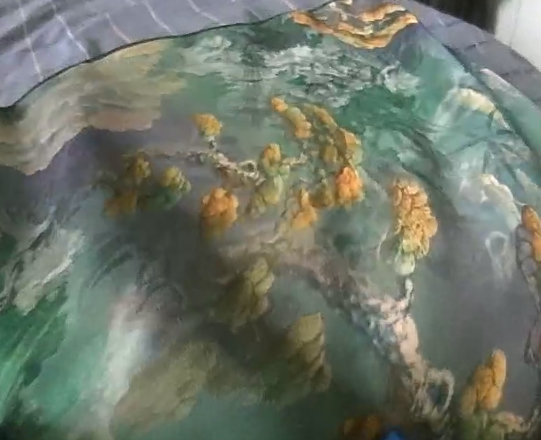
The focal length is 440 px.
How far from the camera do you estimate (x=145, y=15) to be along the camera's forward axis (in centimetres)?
46.4

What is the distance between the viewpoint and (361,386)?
10.9cm

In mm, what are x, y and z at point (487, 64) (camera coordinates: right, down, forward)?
(227, -167, 403)

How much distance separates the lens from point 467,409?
0.109 meters

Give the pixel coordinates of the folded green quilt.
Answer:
[159,275]

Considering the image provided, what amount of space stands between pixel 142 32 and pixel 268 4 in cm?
15.5

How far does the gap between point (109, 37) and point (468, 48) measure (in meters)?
0.375

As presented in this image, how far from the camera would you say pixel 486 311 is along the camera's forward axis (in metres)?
0.132

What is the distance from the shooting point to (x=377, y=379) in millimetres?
112

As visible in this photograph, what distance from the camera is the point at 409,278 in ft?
0.450

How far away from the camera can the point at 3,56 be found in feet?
1.311

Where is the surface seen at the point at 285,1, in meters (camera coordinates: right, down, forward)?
(0.028, -0.263, 0.490)

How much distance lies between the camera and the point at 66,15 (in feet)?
1.644
